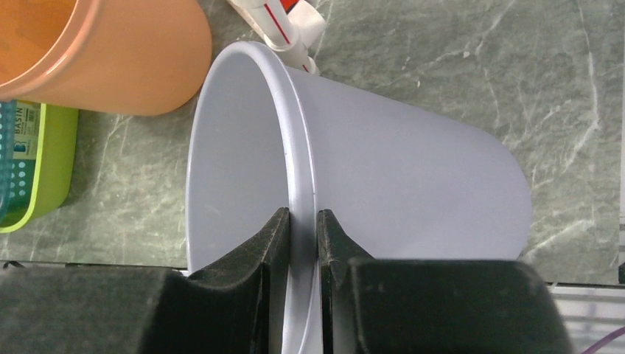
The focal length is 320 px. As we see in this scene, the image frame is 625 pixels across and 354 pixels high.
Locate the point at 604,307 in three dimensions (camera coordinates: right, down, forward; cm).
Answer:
(38.6, 17.8, 42.7)

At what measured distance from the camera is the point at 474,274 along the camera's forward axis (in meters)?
0.034

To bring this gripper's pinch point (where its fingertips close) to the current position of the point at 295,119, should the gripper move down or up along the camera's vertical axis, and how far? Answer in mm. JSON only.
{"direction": "up", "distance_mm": 46}

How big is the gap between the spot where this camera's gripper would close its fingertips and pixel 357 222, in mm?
30

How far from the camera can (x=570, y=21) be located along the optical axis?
42.2 cm

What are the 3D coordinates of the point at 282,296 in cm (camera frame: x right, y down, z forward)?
(-1.2, 4.1, 10.8)

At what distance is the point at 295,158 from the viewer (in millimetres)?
149

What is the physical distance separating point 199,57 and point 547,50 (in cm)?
47.8

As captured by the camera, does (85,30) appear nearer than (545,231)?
Yes

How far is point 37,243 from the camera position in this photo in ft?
1.844

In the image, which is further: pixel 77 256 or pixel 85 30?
pixel 77 256

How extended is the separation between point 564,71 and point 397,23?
0.233 meters

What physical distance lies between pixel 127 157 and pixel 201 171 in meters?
0.284

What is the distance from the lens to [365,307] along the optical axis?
0.032 metres

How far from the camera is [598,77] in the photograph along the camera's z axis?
1.376 ft

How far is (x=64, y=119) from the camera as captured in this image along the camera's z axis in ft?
1.625

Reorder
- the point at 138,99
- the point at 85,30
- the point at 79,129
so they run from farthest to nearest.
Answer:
the point at 79,129, the point at 138,99, the point at 85,30

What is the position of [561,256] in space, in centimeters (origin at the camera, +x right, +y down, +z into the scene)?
(33.5, 11.1, 43.5)

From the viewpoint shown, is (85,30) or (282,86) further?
(85,30)

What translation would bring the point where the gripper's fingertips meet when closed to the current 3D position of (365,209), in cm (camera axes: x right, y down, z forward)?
(3.1, -0.1, 2.1)

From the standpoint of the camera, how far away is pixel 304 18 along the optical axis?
1.015 feet

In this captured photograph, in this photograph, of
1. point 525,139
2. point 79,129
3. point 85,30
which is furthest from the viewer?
point 79,129

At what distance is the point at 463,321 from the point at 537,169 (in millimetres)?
496

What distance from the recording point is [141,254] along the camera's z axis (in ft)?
1.744

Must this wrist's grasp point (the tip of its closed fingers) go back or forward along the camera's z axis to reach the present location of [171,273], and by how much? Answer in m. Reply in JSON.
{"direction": "back", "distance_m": 0.114}

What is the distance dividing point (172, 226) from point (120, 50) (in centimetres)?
29.7

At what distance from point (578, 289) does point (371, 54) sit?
0.433 metres
